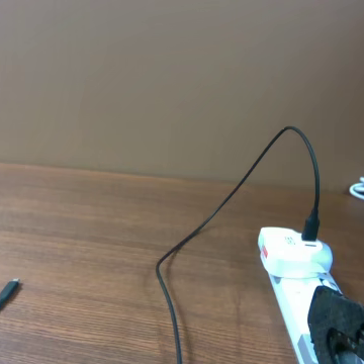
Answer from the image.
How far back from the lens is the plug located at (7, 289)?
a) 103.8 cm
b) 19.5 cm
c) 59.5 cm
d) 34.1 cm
d)
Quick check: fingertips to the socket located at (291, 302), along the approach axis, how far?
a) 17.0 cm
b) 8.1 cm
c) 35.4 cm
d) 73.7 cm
a)
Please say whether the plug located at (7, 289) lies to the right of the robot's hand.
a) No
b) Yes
a)
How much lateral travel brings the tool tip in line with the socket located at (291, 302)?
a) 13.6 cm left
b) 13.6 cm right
b)
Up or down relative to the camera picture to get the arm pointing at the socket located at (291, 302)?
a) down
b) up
a)
